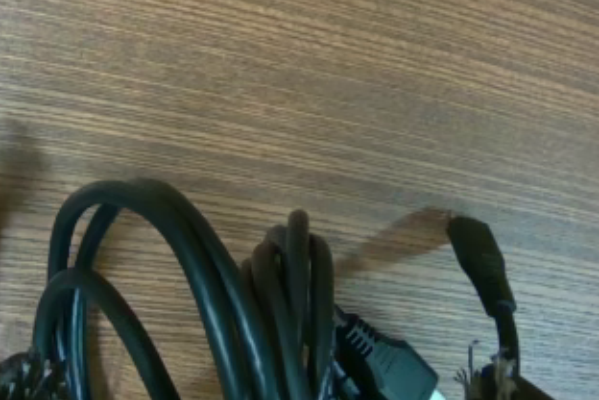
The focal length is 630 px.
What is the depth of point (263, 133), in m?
0.212
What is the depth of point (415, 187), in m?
0.225
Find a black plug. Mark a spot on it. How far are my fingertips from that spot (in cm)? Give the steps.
Where the fingertips would meet: pixel (261, 391), depth ≈ 9.5 cm
Black plug: pixel (392, 374), depth ≈ 21.1 cm
Ahead = object depth − fingertip depth = 21.1 − 9.5 = 11.6 cm
Right of the fingertips ≈ 4.3 cm
Down from the fingertips ≈ 3.5 cm
Distance = √(ahead² + right² + down²) = √(11.6² + 4.3² + 3.5²) = 12.9 cm
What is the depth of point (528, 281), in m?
0.237
